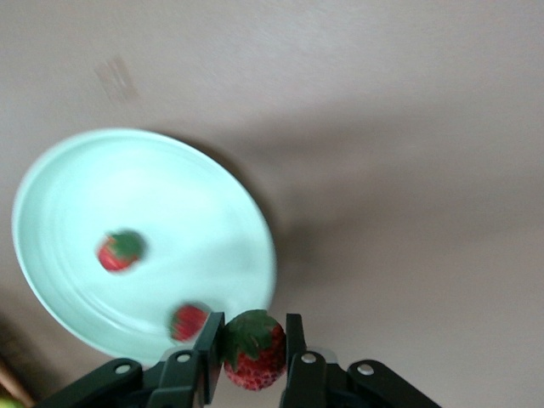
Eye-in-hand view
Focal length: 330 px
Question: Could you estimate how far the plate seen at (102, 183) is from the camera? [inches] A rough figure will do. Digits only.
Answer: 10

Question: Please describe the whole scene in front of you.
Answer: A round, pale turquoise plate sits on a plain greyish-beige surface with two red strawberries on it, looking slightly blurred. My black gripper fingers reach in from the bottom with another strawberry between their tips. Soft shadows fall across the surface, and something brownish and green is partly visible in the bottom left corner.

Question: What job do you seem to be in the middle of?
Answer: I seem to be moving strawberries to or from a plate.

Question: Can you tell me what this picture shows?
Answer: A black gripper holds a red strawberry with a green leafy top near a pale turquoise plate with two more strawberries on it.

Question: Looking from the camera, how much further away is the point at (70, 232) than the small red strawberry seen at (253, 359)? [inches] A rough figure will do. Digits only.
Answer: 5

